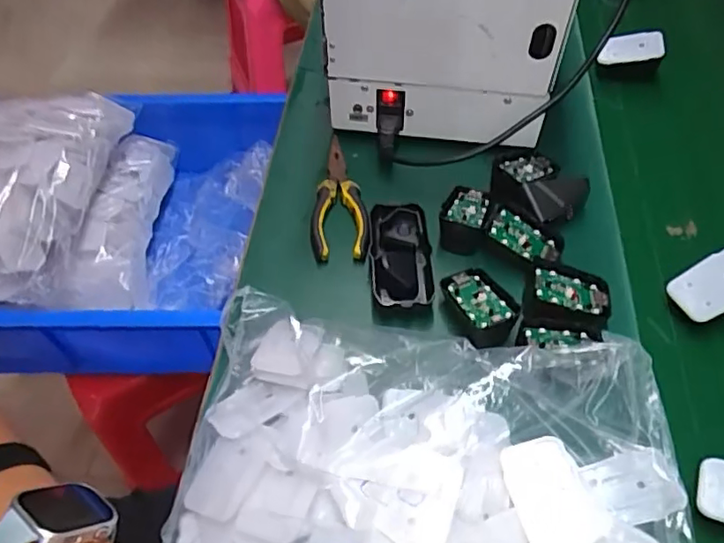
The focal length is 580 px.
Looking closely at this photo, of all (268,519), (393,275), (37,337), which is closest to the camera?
(268,519)

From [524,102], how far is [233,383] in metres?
0.363

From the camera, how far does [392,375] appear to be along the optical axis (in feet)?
1.509

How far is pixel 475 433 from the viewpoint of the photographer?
0.368 m

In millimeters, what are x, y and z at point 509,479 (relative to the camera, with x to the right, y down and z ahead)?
(98, 138, 386)

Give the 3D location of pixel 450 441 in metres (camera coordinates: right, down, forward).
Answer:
(0.057, 0.109, 0.373)

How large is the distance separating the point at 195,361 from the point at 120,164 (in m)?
0.323

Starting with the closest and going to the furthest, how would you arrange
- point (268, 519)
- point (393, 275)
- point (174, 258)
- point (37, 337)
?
point (268, 519)
point (393, 275)
point (37, 337)
point (174, 258)

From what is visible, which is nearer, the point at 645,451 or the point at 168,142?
the point at 645,451

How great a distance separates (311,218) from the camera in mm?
545

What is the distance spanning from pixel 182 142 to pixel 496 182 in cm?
55.5

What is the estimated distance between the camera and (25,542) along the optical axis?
289 mm

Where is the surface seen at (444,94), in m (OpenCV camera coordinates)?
(0.079, -0.169, 0.555)

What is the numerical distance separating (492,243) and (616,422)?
0.175 m

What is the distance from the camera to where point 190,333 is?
2.184ft

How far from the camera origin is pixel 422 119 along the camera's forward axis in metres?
0.587

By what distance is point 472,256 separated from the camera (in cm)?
52.4

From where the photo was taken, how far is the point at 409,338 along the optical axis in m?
0.458

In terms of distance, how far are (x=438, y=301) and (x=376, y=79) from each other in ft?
0.733

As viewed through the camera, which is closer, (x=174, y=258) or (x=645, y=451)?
(x=645, y=451)

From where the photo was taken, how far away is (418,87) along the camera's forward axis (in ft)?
1.824

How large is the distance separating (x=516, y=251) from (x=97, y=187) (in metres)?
0.628

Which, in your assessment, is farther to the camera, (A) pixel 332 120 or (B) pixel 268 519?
(A) pixel 332 120
